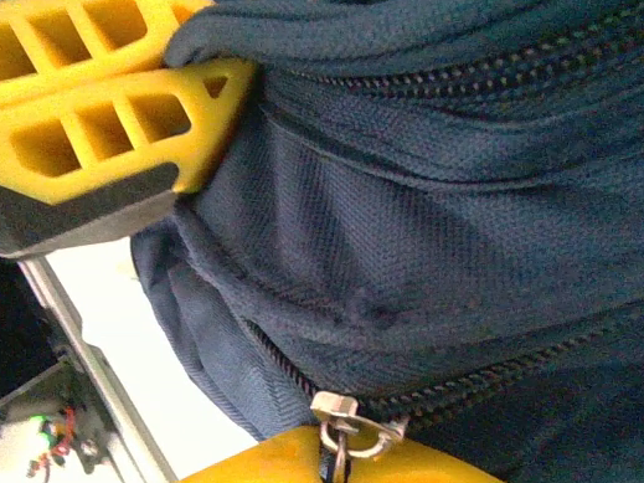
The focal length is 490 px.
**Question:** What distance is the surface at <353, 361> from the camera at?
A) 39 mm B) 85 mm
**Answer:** B)

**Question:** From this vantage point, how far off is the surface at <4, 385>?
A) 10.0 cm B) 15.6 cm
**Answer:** A)

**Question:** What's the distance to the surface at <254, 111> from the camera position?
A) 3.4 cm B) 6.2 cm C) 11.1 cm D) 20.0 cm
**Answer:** C)

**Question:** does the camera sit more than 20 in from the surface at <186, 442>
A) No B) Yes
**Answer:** A)

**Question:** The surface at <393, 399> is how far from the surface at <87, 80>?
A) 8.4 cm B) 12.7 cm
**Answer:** A)

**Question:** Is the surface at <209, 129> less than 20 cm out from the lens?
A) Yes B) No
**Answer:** A)

